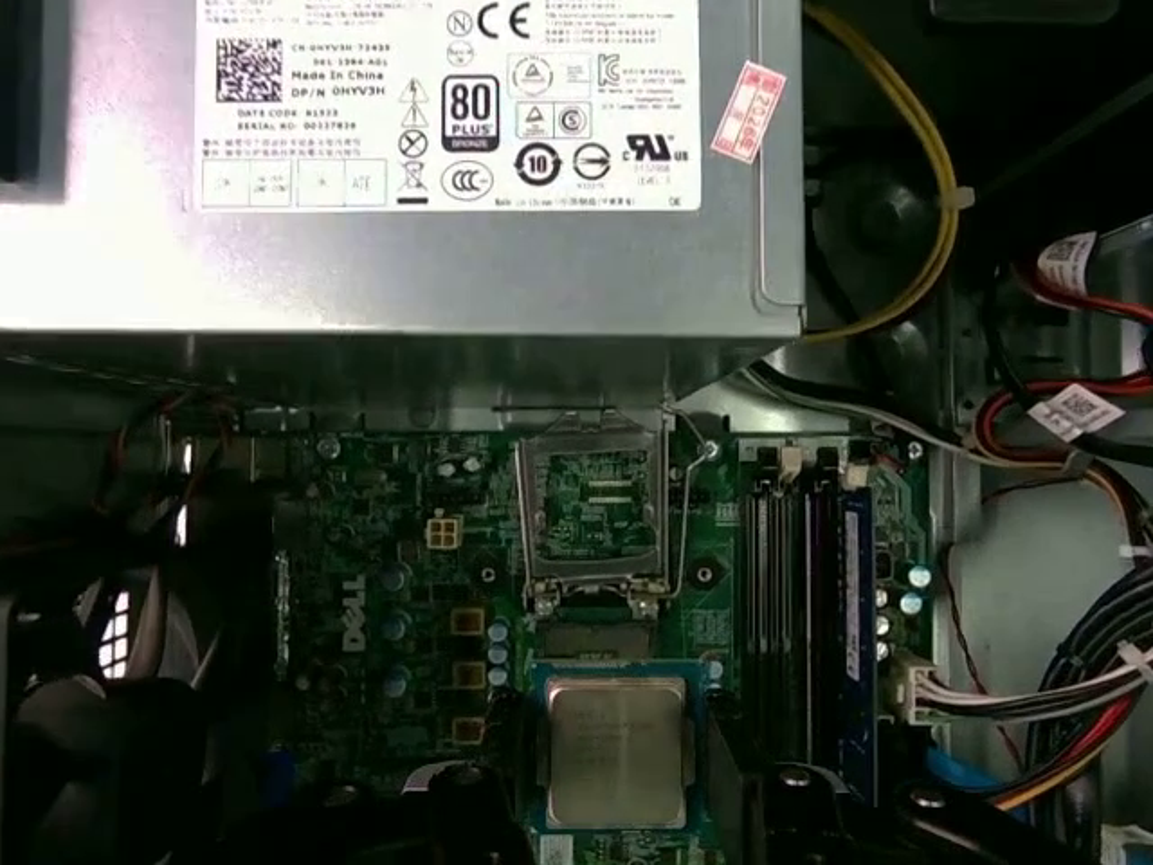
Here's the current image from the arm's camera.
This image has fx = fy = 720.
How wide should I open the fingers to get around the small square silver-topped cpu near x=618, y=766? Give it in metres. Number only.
0.03

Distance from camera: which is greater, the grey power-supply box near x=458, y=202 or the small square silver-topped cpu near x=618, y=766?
small square silver-topped cpu

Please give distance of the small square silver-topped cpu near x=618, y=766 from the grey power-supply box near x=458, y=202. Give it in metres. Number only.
0.12

